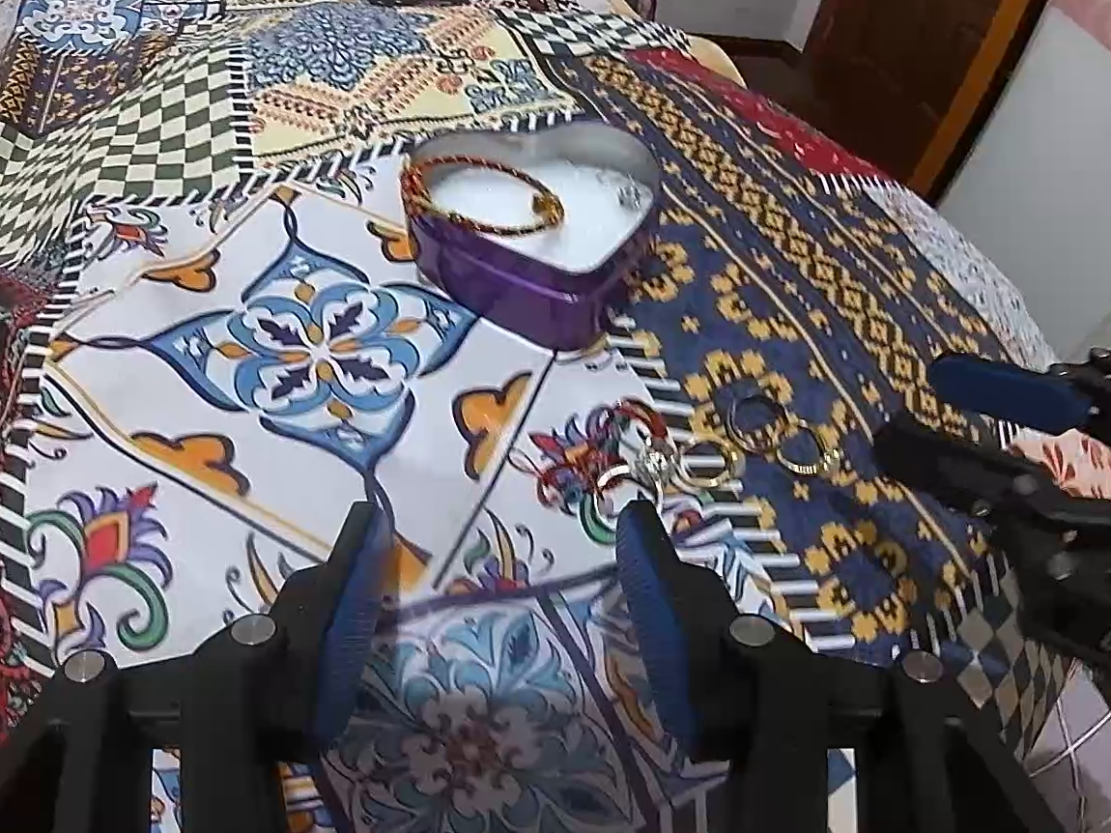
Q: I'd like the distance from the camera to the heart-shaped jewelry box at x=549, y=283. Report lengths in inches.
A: 7 inches
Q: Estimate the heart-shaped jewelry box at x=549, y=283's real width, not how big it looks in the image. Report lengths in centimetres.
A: 8 centimetres
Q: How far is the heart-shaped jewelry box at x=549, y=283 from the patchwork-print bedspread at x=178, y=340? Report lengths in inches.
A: 5 inches
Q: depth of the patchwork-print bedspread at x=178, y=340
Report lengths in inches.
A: 7 inches
